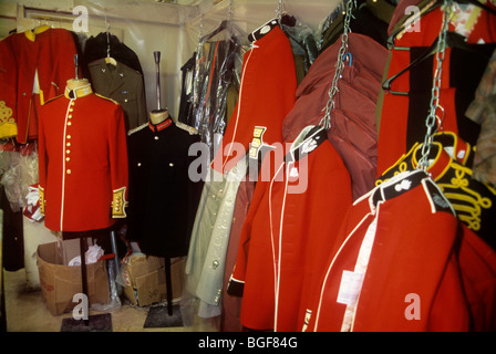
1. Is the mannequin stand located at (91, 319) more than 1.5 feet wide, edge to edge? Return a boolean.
false
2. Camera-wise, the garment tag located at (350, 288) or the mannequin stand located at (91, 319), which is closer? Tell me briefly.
It looks like the garment tag is nearer.
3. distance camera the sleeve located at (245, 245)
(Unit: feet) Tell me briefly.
About 5.3 feet from the camera.
